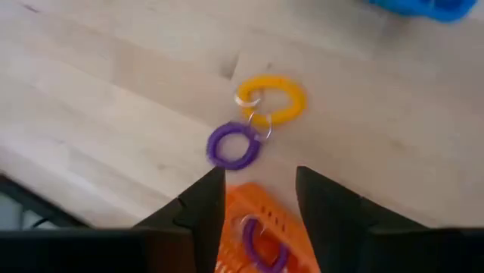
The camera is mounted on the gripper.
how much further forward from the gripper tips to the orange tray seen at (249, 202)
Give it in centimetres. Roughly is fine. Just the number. 8
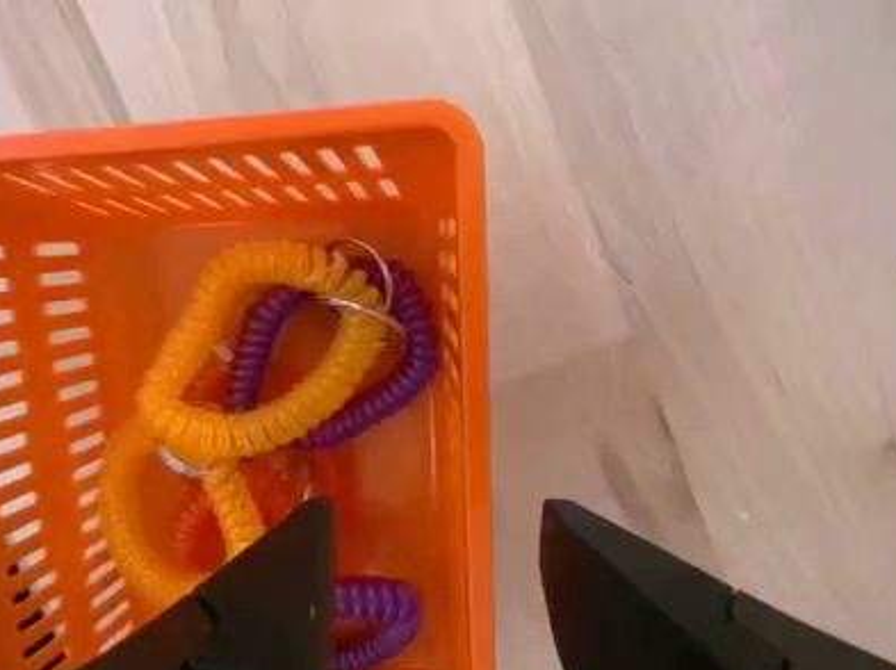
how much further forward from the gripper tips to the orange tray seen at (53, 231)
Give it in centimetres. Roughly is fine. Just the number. 8
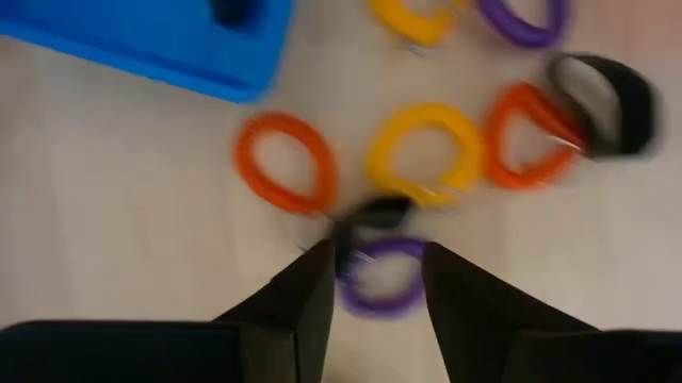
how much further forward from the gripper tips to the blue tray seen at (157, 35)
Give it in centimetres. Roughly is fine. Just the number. 12
